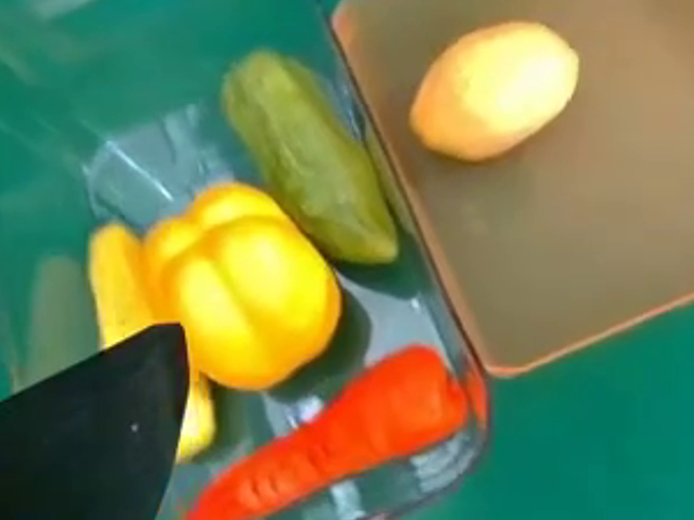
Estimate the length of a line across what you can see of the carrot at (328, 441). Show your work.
Actual size ≈ 13.2 cm
Edges: (185, 514), (454, 379)
Size in the image = √((454 - 185)² + (514 - 379)²) = 301 px
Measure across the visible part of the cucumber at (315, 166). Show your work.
Actual size ≈ 11.9 cm
Edges: (243, 56), (380, 265)
Size in the image = √((380 - 243)² + (265 - 56)²) = 250 px
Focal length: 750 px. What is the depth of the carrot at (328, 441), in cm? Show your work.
Distance from the camera = focal length · actual size / size in the image = 750 · 13.2 / 301 = 32.9 cm
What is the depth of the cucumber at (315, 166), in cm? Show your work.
Distance from the camera = focal length · actual size / size in the image = 750 · 11.9 / 250 = 35.7 cm
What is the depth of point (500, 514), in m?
0.326
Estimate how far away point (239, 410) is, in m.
0.350
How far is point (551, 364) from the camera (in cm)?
34.2
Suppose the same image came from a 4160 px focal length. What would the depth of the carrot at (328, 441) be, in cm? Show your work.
Distance from the camera = focal length · actual size / size in the image = 4160 · 13.2 / 301 = 182.4 cm
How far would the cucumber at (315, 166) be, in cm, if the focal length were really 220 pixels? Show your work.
Distance from the camera = focal length · actual size / size in the image = 220 · 11.9 / 250 = 10.5 cm
